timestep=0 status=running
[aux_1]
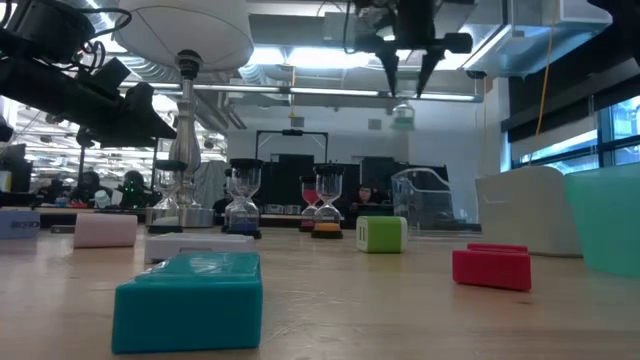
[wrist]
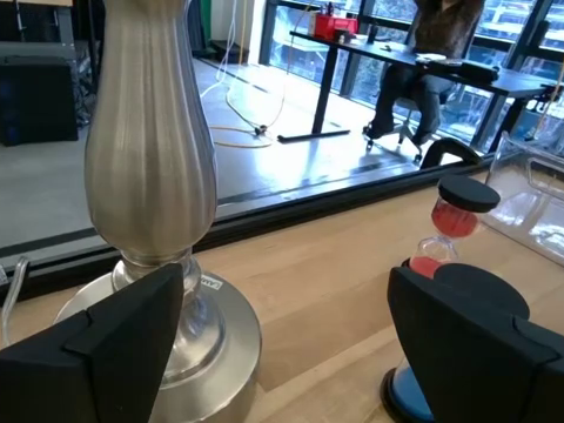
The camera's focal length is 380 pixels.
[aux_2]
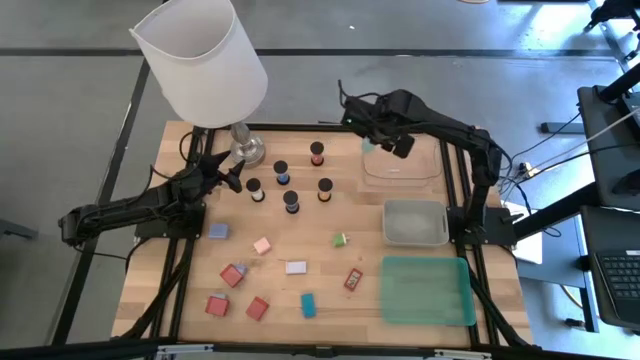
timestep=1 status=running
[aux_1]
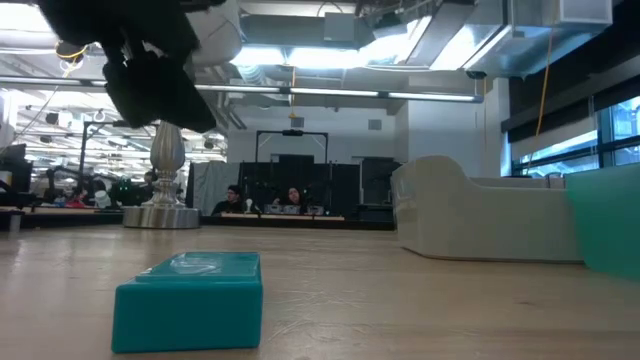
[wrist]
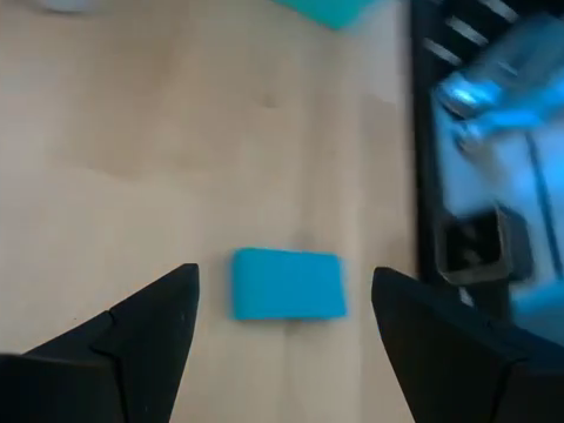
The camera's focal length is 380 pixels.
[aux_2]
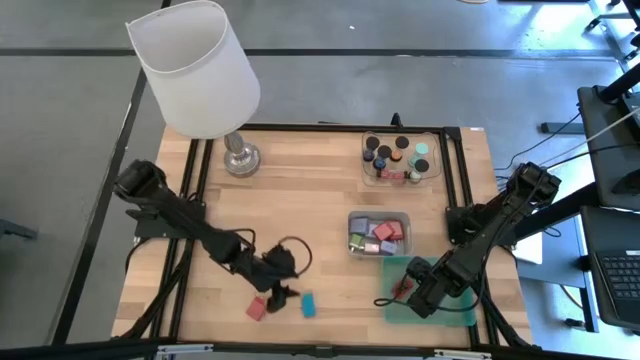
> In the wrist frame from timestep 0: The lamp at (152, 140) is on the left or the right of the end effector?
Left
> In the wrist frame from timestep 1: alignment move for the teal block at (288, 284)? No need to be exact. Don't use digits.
Right by one centimetre, then down by five centimetres
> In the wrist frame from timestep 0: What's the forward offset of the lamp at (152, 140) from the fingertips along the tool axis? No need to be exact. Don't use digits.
Five centimetres
